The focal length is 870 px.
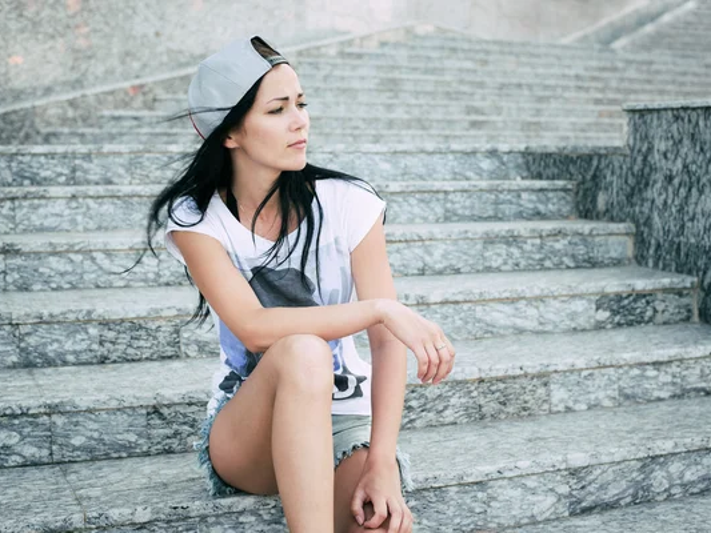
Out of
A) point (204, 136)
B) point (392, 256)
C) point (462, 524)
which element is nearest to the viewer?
point (204, 136)

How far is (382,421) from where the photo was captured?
2.02 metres

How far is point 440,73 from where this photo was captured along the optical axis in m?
7.59

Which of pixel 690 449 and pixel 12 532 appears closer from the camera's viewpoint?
pixel 12 532

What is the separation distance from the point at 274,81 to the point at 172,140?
3822 millimetres

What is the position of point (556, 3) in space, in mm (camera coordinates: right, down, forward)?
(2636, -3448, 11444)

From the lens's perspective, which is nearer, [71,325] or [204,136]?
[204,136]

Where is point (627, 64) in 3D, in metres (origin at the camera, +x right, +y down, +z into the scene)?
(2.70, -2.00, 8.67)

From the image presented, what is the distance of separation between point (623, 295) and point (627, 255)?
0.55 metres

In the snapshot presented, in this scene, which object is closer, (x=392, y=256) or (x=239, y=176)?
(x=239, y=176)

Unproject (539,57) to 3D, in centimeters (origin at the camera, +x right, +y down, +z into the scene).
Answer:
(180, -204, 855)

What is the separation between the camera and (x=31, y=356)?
304 centimetres

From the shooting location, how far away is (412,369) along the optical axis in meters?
3.04

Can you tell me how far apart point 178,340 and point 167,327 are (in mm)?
65

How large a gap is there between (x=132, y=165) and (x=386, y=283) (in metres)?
2.56

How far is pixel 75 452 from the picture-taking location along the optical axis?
2686 millimetres

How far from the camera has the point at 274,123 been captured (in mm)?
2111

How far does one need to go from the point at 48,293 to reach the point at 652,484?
2.30 m

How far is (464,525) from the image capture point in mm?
2637

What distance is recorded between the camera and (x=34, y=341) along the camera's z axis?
3035 mm

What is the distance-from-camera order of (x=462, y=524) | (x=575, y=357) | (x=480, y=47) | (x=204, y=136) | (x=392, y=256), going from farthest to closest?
(x=480, y=47)
(x=392, y=256)
(x=575, y=357)
(x=462, y=524)
(x=204, y=136)

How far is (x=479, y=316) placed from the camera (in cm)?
351

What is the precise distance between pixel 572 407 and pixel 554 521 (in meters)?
0.57
